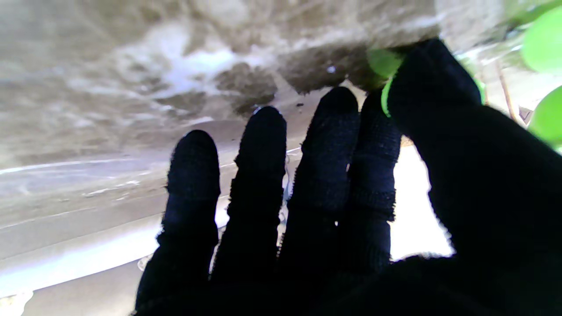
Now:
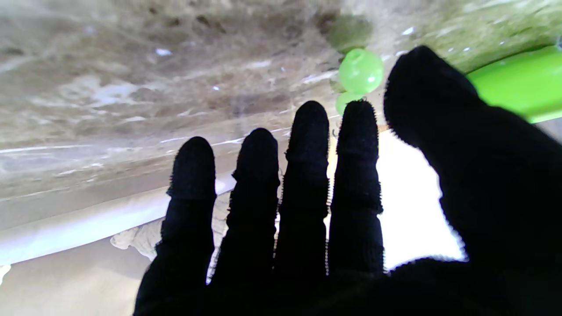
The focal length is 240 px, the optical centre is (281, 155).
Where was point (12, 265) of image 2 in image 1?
[34, 291]
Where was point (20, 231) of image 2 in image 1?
[44, 253]
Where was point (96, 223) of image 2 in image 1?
[123, 244]
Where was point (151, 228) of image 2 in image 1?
hidden
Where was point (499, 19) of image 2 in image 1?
out of view
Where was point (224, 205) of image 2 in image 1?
hidden
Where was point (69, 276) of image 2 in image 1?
[93, 304]
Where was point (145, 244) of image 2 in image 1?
hidden
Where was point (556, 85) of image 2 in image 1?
out of view
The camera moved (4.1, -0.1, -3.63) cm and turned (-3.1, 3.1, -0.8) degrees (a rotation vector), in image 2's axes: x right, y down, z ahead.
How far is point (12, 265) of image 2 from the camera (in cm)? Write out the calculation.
In image 1: (34, 291)
Lens distortion: too large to triangulate
Depth ≈ 31.0 cm
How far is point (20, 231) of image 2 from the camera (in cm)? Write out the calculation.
In image 1: (44, 253)
Lens distortion: too large to triangulate
Depth ≈ 30.8 cm
